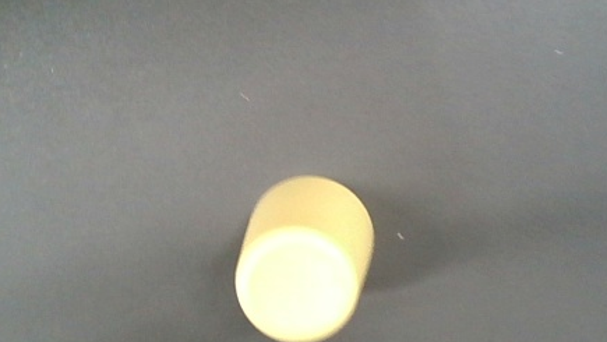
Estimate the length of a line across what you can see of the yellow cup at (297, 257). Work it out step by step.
Actual span ≈ 6.0 cm
Opposite edges: (243, 243), (364, 276)
Span in pixels = sqrt((364 - 243)^2 + (276 - 243)^2) = 125 px
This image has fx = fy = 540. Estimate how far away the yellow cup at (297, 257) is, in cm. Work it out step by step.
Depth = focal length * actual span / span in pixels = 540 * 6.0 / 125 = 25.9 cm
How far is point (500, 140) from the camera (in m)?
0.311
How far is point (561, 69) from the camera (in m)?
0.301
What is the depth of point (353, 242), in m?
0.263
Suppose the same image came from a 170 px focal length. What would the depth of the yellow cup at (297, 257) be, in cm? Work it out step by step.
Depth = focal length * actual span / span in pixels = 170 * 6.0 / 125 = 8.2 cm
